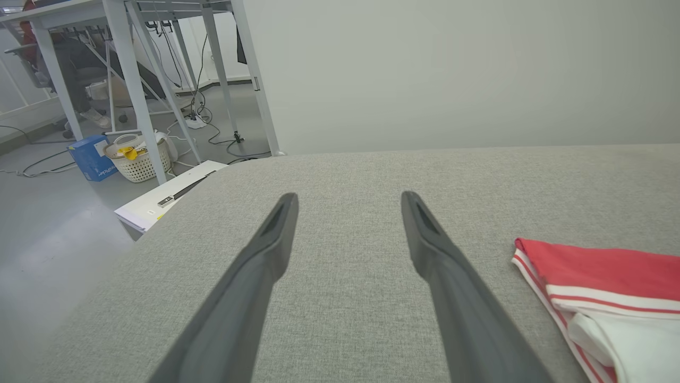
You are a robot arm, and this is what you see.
For this photo, is the surface at x=144, y=222 or the basket at x=138, y=162 closer to the camera? Answer in a sentence. -> In the comparison between the surface at x=144, y=222 and the basket at x=138, y=162, the closer to the camera is the surface at x=144, y=222.
How far back from the lens is the surface at x=113, y=84? Answer in a sentence. -> The z-distance from the camera to the surface at x=113, y=84 is 2.102m.
I want to know how far the surface at x=469, y=122 is from the camera. Answer in a sentence. -> The depth of the surface at x=469, y=122 is 0.541m.
Which of the surface at x=206, y=317 or the surface at x=569, y=270 is the shorter distance from the camera? Answer in a sentence. -> Out of the surface at x=206, y=317 and the surface at x=569, y=270, closest to the camera is the surface at x=206, y=317.
Does the surface at x=100, y=347 lie beyond 0.15m of the camera? -> Yes.
What's the distance to the surface at x=600, y=363 from the camera position? Answer in a sentence. -> The distance from the camera to the surface at x=600, y=363 comes out to 0.150m.
